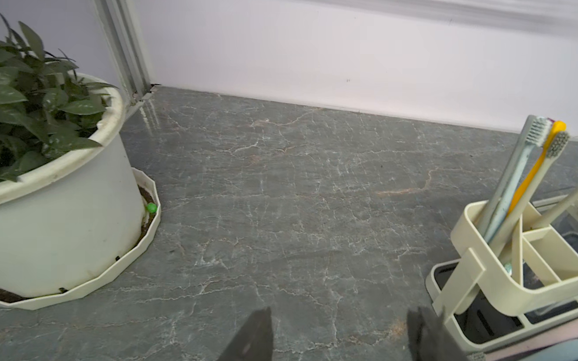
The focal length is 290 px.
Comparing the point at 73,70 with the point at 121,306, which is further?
the point at 121,306

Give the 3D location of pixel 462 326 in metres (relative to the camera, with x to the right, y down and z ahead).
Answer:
(0.167, 0.132, 0.271)

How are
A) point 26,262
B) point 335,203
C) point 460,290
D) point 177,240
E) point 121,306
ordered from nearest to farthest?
1. point 460,290
2. point 26,262
3. point 121,306
4. point 177,240
5. point 335,203

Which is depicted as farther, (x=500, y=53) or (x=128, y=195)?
(x=500, y=53)

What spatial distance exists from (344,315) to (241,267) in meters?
0.118

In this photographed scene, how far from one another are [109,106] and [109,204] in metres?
0.084

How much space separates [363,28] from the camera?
0.482 meters

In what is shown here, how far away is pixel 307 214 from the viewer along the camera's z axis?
382 millimetres

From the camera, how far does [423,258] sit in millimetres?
336

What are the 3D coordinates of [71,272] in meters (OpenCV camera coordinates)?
(-0.192, 0.076, 0.308)

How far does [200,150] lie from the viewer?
0.466m

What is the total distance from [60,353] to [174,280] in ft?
0.306

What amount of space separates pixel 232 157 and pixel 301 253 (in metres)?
0.182

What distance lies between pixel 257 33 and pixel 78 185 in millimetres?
375

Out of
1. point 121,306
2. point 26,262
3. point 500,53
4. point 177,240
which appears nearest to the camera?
point 26,262

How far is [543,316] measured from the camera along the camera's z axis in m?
0.276

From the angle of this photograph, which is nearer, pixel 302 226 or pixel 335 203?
pixel 302 226

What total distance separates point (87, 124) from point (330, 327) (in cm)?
27.4

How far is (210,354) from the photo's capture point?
0.933 ft

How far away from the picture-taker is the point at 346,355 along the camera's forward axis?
0.903 ft

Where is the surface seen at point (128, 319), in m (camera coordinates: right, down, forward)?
(-0.143, 0.118, 0.308)

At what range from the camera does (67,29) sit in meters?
0.485

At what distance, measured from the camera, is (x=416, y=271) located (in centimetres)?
32.6
